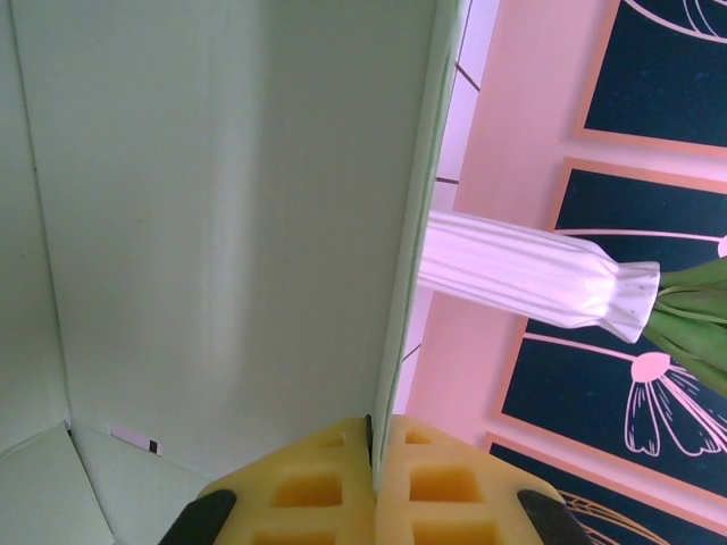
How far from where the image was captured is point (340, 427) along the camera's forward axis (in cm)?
8.3

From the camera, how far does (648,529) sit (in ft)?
1.71

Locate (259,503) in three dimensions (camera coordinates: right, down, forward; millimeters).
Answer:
(-14, 31, 60)

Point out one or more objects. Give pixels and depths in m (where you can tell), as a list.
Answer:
- box [227,227]
- vase [534,273]: 0.278 m

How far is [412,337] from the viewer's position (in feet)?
1.71

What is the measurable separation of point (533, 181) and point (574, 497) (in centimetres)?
39.0

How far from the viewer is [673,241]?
1.525 ft

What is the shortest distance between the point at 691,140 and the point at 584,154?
97mm

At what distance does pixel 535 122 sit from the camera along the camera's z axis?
19.61 inches

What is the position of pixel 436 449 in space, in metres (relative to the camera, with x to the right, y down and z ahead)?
(0.012, 0.029, 0.074)

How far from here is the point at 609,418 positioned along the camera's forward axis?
517 mm

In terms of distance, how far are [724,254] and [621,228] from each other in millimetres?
96

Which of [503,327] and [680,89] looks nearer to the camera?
[680,89]

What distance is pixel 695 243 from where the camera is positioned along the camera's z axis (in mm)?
457

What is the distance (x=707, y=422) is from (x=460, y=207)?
1.166ft

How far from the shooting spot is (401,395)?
21.97 inches

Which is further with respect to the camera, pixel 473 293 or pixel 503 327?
pixel 503 327

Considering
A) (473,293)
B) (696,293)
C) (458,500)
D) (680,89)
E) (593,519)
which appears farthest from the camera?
(593,519)
